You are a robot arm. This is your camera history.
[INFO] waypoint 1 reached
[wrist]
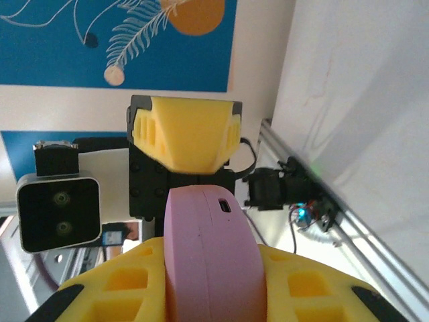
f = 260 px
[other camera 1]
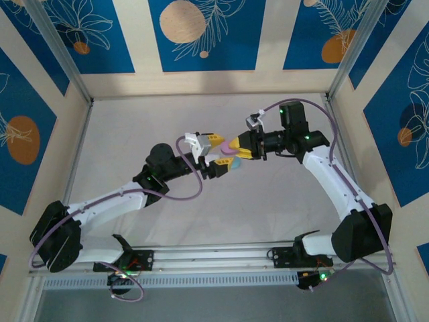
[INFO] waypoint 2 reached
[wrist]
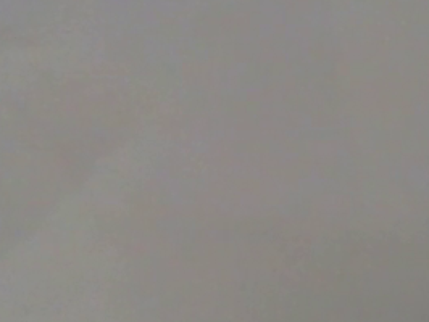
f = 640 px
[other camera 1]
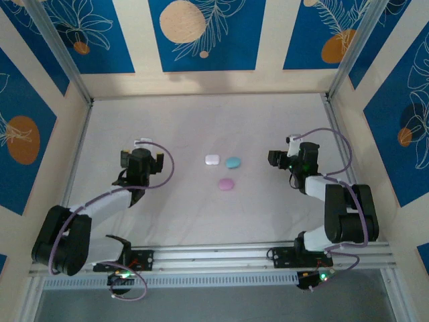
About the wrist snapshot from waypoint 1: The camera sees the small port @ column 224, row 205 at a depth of 86 mm.
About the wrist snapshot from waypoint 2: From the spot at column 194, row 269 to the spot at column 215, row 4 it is 108 mm.
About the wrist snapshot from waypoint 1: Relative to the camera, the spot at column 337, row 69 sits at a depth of 479 mm.
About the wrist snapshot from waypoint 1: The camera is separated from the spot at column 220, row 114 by 100 mm.
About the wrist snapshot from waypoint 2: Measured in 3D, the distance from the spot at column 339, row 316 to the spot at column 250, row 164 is 56 mm.
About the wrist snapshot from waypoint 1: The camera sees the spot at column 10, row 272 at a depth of 3143 mm.
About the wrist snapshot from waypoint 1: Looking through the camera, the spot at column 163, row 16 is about 635 mm away.
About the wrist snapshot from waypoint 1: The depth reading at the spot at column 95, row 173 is 170 mm.
